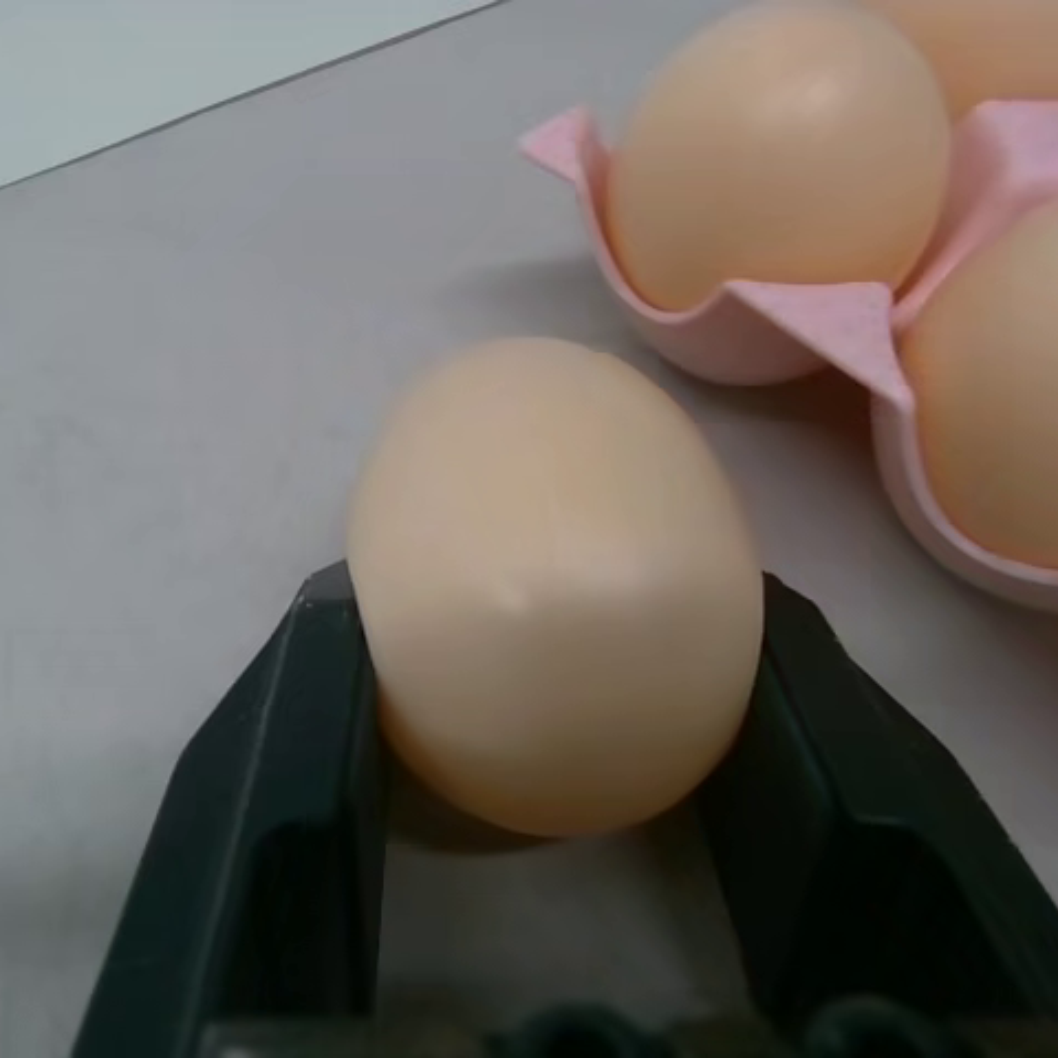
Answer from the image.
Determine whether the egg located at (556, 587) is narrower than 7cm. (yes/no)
yes
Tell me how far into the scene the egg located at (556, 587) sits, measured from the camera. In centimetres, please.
6.5cm
